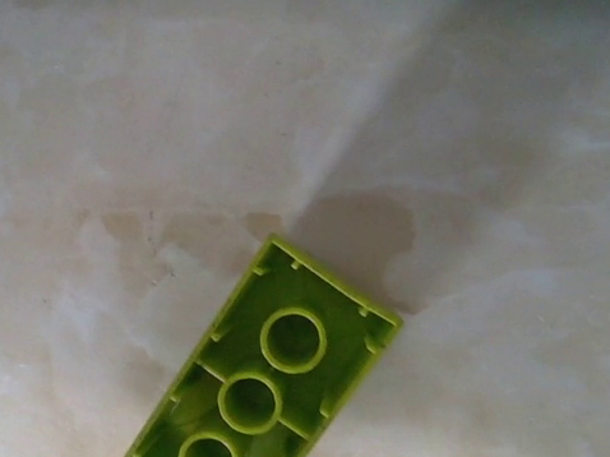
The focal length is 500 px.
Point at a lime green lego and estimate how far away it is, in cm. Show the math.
Pixel: (282, 356)
Opposite edges: (190, 356), (316, 440)
Apparent size = sqrt((316 - 190)^2 + (440 - 356)^2) = 151 px
True size ≈ 3.1 cm
Depth = focal length * true size / apparent size = 500 * 3.1 / 151 = 10.3 cm
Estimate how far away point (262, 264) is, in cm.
10.1
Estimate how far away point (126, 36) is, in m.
0.121
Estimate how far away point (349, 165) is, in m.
0.117
